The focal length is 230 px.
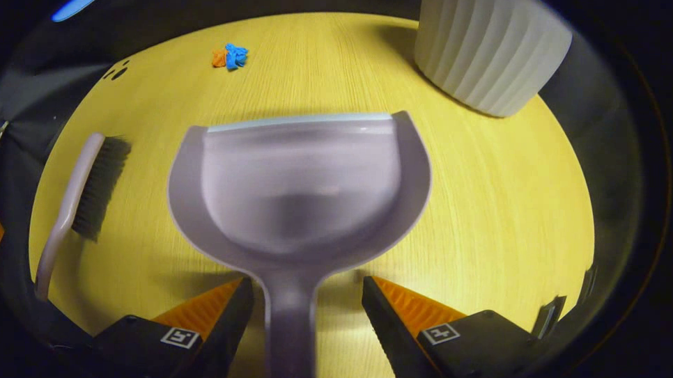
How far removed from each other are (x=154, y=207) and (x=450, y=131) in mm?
312

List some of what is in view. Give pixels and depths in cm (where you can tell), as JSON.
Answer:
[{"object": "white ribbed garbage bin", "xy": [485, 35]}, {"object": "matching dustpan", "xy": [299, 182], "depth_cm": 17.1}, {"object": "broom", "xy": [79, 199]}]

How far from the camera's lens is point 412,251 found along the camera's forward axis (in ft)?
0.51

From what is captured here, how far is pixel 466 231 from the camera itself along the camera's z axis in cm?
16.5

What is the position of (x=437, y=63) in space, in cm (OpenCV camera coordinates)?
(12.9, -16.9, 20.9)

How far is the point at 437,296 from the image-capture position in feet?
0.47

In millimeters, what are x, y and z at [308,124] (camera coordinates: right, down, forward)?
(-22, -59, 172)

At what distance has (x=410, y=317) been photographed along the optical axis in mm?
90

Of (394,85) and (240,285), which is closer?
(240,285)

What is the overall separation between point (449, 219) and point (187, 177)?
216mm

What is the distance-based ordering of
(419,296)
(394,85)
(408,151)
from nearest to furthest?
(419,296) → (408,151) → (394,85)

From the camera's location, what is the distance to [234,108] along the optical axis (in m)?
0.21

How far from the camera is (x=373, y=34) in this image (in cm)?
31.2

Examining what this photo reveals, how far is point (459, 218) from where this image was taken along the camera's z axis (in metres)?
0.17

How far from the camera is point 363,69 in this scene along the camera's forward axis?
0.25 metres

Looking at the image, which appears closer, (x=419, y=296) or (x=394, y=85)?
(x=419, y=296)

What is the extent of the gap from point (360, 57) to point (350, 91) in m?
0.10

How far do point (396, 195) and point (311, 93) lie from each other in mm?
156
